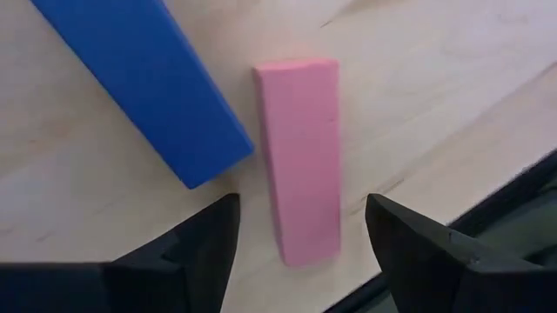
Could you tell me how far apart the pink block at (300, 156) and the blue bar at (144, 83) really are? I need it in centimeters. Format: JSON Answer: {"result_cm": 5.2}
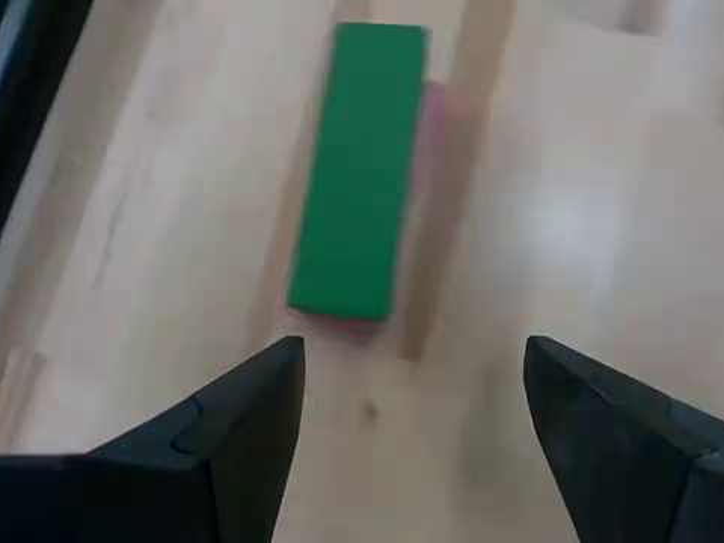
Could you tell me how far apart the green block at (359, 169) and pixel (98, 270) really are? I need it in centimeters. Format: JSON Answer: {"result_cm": 8.7}
